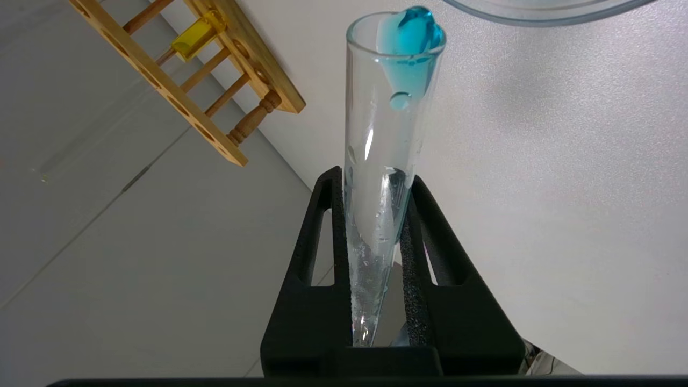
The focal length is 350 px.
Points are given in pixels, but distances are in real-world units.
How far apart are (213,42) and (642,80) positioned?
376mm

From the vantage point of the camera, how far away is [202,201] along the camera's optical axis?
0.540 m

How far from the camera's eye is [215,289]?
599 mm

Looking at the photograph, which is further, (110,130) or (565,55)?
(110,130)

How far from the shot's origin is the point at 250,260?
2.062 ft

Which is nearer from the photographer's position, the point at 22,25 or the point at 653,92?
the point at 653,92

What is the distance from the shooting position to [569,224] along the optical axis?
0.204 m

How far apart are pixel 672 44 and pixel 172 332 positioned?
0.662 metres

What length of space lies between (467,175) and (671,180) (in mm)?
112

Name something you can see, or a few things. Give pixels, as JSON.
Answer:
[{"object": "container", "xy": [537, 8]}]

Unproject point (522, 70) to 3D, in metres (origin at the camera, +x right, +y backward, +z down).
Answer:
(0.077, -0.145, -0.051)

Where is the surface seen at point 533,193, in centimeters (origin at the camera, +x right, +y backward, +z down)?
(11.5, -20.5, 0.2)

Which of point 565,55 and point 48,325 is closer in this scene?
point 565,55

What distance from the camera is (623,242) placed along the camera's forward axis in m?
0.184

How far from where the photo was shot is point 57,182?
41.7 centimetres

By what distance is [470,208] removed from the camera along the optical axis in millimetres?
274

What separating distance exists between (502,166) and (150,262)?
50.8 cm

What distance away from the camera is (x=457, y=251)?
0.297 feet
